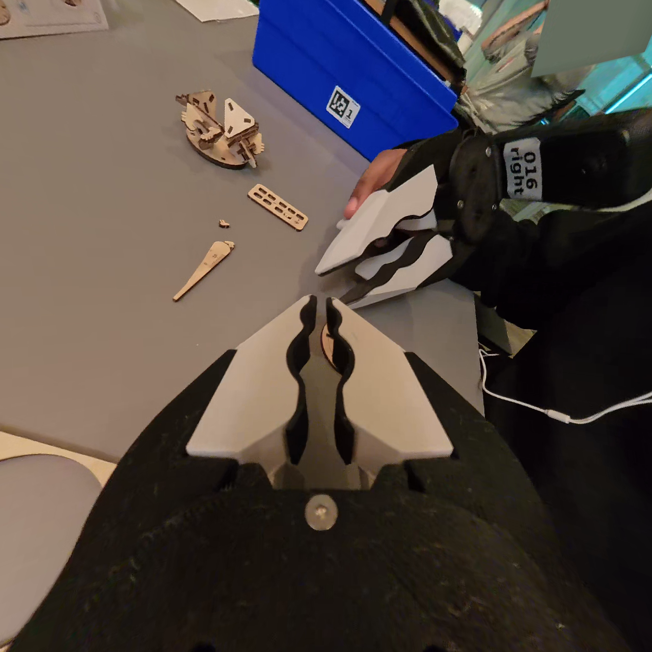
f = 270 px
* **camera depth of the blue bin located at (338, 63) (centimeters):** 33.5
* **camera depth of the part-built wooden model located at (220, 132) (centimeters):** 20.9
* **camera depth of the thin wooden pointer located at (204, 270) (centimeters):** 17.5
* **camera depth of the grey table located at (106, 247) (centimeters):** 15.4
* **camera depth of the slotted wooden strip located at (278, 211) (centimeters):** 24.6
